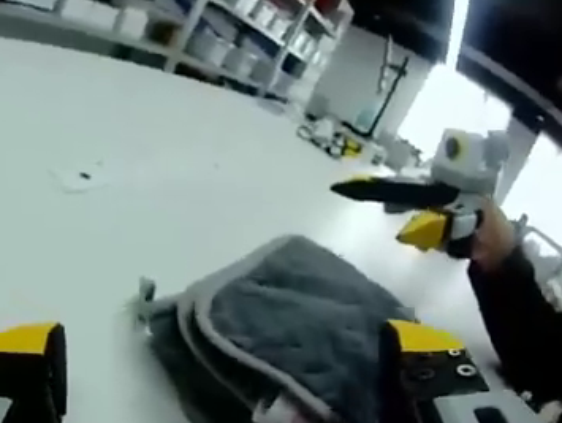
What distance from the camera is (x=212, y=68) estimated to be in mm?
2773

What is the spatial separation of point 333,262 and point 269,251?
0.221ft

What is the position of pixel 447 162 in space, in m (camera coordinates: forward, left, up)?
(0.339, -0.187, 0.049)

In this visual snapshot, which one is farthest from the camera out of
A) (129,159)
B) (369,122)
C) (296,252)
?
(369,122)

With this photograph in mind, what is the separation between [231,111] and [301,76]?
4.046 m

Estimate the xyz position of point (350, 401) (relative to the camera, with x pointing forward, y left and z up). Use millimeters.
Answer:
(133, -35, -86)

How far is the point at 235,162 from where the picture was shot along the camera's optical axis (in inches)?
21.46

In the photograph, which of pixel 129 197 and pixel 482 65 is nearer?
pixel 129 197

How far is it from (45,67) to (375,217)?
0.756m

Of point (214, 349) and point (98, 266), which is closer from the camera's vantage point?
point (214, 349)

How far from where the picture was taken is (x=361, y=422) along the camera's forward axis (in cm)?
12.7

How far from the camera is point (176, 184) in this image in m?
0.367

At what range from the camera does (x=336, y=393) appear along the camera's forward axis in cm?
13.3

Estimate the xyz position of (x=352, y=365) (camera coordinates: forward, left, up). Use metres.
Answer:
(0.157, -0.039, -0.078)

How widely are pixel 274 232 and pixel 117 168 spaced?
194 mm

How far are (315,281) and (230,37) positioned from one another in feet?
12.891

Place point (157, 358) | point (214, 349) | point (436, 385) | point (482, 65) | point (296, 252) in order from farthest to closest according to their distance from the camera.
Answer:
point (482, 65) → point (296, 252) → point (157, 358) → point (214, 349) → point (436, 385)

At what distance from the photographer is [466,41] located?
4198mm

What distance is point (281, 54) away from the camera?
341.8 cm

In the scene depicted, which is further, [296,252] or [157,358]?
[296,252]

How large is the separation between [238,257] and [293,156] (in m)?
0.558

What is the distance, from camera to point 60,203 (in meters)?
0.225

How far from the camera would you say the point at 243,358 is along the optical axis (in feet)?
0.432
